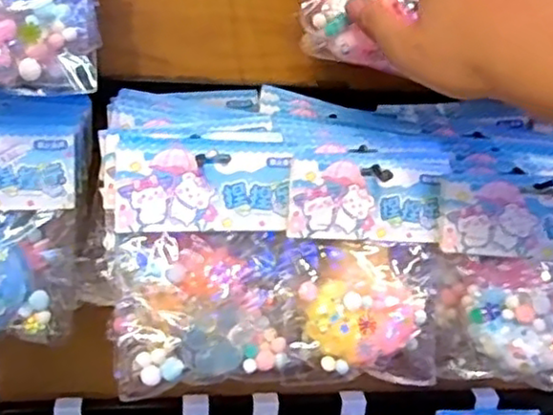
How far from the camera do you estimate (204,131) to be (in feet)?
1.673

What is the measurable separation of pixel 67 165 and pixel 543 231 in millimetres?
344

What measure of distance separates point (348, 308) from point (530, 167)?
175 millimetres

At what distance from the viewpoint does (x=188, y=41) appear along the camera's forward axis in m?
0.612

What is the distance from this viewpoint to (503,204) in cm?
49.5

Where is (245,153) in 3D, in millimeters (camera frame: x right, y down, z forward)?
(-21, -37, 466)

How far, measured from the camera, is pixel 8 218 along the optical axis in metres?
0.491

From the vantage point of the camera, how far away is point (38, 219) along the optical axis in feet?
1.684

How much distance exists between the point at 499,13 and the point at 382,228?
0.177 meters

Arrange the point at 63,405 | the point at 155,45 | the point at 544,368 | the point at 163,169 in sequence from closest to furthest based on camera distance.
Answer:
the point at 163,169, the point at 544,368, the point at 155,45, the point at 63,405

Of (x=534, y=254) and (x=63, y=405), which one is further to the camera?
(x=63, y=405)

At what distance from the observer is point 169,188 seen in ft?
1.494

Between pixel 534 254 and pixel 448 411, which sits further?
pixel 448 411

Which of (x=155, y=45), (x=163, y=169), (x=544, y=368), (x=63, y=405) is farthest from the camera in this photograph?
(x=63, y=405)

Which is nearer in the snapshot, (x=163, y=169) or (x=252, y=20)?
(x=163, y=169)

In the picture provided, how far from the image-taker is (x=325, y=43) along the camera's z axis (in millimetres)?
483

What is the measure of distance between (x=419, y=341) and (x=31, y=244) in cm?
29.8

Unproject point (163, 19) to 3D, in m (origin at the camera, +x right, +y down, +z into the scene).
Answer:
(-0.100, -0.166, 0.599)

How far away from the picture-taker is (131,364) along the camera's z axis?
1.471 feet

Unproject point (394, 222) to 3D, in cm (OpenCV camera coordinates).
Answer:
(8.6, 1.0, 50.1)

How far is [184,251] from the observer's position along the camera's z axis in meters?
0.470

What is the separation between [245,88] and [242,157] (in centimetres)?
15.2

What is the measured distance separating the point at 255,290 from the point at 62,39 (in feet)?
0.689
